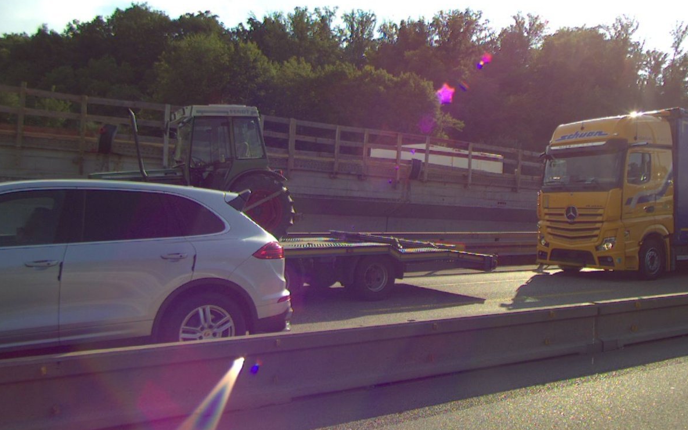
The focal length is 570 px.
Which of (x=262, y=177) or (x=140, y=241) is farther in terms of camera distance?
(x=262, y=177)

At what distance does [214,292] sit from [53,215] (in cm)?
154

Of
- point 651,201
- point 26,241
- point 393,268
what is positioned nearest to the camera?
point 26,241

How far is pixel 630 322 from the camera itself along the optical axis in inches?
253

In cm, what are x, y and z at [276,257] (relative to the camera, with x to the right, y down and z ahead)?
(-65, 39, 553)

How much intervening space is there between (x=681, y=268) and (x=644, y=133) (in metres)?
3.92

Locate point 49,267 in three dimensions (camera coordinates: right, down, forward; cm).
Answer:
(-229, 39, 453)

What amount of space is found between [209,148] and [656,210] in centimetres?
1050

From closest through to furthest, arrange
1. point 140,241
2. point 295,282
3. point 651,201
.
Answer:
point 140,241, point 295,282, point 651,201

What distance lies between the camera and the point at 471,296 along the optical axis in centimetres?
963

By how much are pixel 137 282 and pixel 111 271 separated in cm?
22

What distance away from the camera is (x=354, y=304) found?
8555mm

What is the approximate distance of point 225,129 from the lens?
8.86m

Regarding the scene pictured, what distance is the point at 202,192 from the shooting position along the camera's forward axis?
5.33 meters

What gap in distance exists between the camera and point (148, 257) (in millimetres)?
4895

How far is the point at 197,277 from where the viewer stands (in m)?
5.06

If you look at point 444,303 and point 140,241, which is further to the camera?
point 444,303

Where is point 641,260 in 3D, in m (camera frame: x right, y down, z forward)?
(7.00, 1.04, 13.23)

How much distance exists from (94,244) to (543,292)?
25.7 feet

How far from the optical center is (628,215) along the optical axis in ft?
42.5

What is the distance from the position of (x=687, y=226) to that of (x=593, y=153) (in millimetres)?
2932

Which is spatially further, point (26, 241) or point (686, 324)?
point (686, 324)

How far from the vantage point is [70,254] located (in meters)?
4.63
